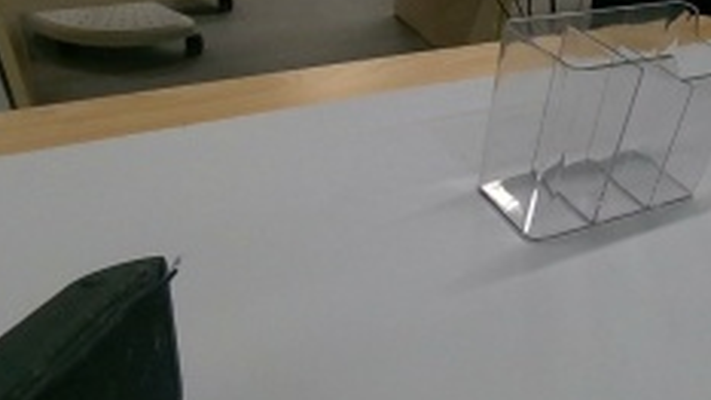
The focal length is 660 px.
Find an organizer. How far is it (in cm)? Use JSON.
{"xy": [617, 90], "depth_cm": 31.0}
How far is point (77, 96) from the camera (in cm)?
161.7
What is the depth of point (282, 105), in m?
0.49
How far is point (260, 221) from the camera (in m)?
0.35
